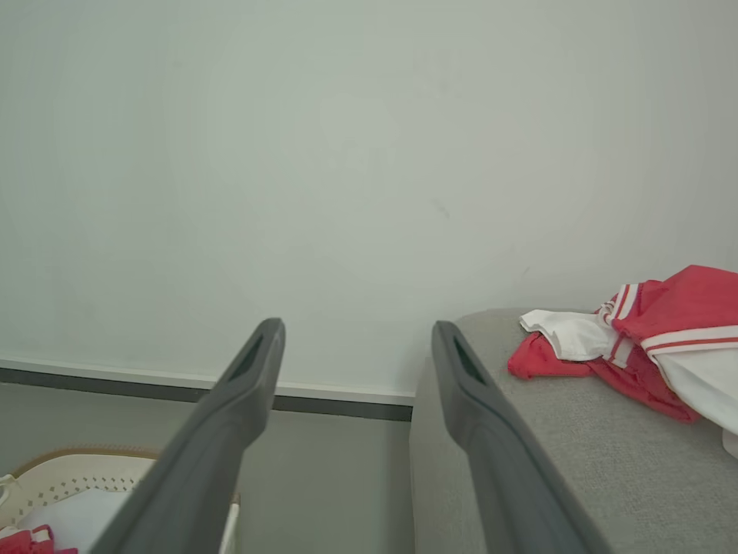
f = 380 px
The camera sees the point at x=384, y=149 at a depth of 21.8 inches.
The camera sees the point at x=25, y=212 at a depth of 24.2 inches.
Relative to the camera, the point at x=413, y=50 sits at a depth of 19.8 inches.
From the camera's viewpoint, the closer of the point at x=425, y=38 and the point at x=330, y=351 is the point at x=425, y=38.
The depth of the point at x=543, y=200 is 22.3 inches.
